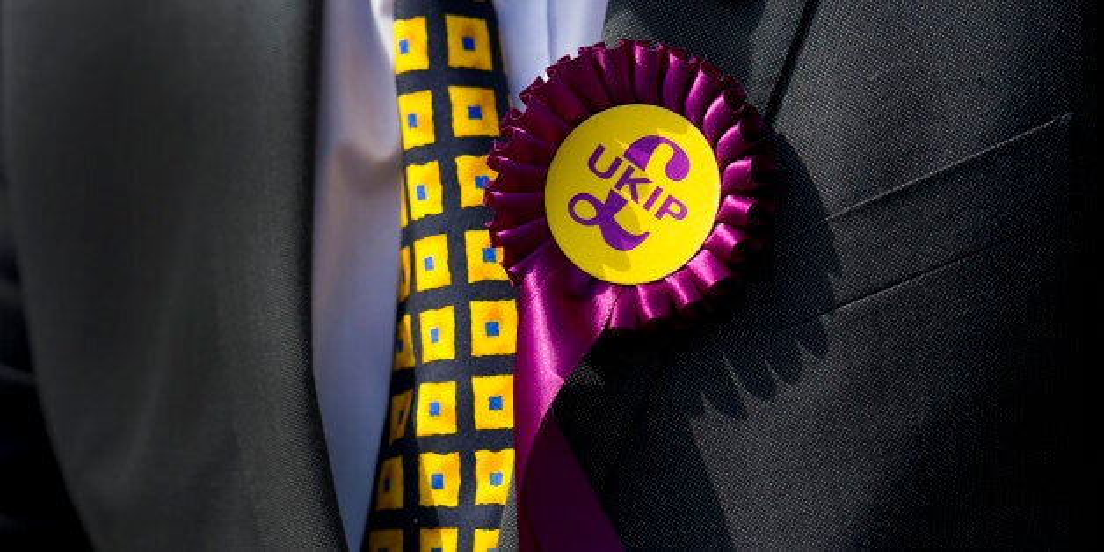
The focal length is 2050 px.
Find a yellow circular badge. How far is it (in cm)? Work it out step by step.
Position in the image: (633, 194)
Edges: (584, 271), (679, 115)
Size in the image = sqrt((679 - 584)**2 + (271 - 115)**2) = 183 px
Real size ~ 5.0 cm
Distance = focal length * real size / size in the image = 2050 * 5.0 / 183 = 56.0 cm
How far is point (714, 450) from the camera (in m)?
0.557
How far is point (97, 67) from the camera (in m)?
0.661
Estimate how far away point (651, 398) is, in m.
0.560
